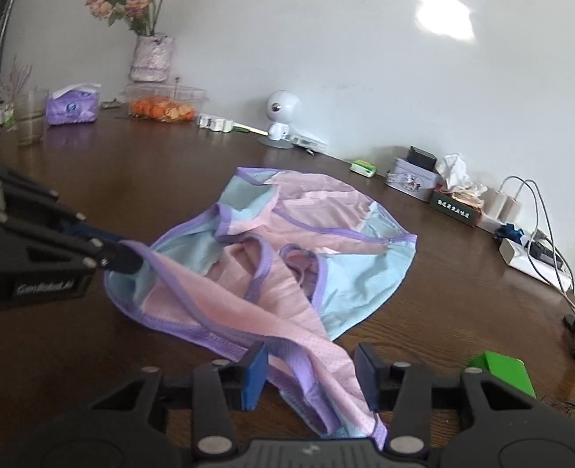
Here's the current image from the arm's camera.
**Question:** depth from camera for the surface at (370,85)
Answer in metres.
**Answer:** 0.701 m.

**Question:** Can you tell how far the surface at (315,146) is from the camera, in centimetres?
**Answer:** 77.2 cm.

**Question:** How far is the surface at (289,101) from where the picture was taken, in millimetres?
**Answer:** 707 mm.

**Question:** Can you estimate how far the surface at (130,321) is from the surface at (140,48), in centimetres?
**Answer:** 94.9 cm.

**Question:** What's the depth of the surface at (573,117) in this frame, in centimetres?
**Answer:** 48.3 cm.

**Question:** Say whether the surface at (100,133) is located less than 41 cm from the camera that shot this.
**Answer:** No.

